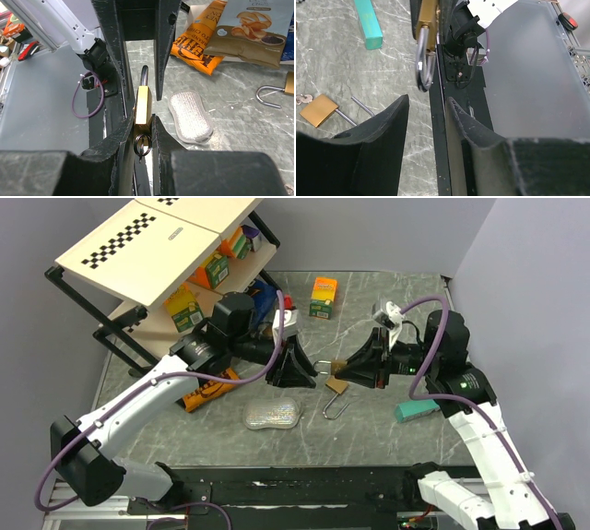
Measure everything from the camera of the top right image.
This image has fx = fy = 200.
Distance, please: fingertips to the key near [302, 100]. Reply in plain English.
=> Close to 36.1 centimeters.
